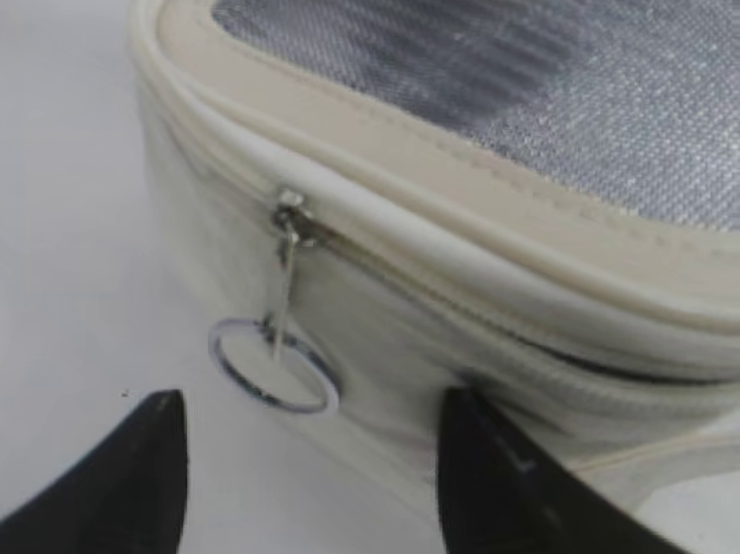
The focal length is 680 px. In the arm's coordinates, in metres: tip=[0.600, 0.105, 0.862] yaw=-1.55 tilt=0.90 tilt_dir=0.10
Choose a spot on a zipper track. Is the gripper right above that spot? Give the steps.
Zipper track: pixel (435, 272)
Where the gripper would land: (343, 548)
Gap right in the image ≈ 0.020 m
Gap up in the image ≈ 0.019 m
Image right, in the arm's axes = (cos(yaw), sin(yaw)) = (cos(-1.55), sin(-1.55)) = (0.021, -1.000)
Image up, in the arm's axes = (-sin(yaw), cos(yaw)) = (1.000, 0.021)
Move = gap right × image right + gap up × image up = 0.020 × (0.021, -1.000) + 0.019 × (1.000, 0.021) = (0.019, -0.020) m
New position = tip + move = (0.600, 0.105) + (0.019, -0.020) = (0.619, 0.085) m
Distance to move = √(0.019² + (-0.020)²) = 0.028 m
Lined up (within 0.02 m)? 0.028 ≥ 0.02, so no
